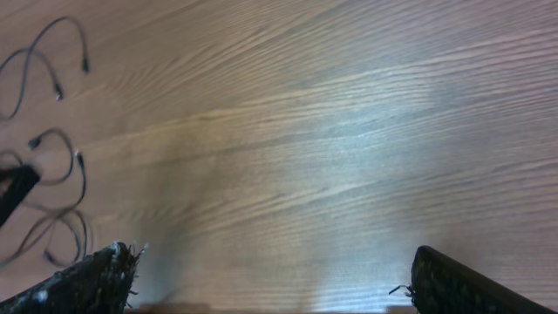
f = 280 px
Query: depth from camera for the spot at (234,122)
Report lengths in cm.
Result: about 49.7 cm
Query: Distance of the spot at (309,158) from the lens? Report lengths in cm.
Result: about 45.2 cm
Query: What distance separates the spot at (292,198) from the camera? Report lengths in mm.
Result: about 461 mm
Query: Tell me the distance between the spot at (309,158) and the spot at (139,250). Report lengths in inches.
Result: about 15.8 in
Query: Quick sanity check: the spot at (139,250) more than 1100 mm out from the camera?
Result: no
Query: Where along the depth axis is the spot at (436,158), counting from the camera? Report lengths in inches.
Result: about 15.4 in
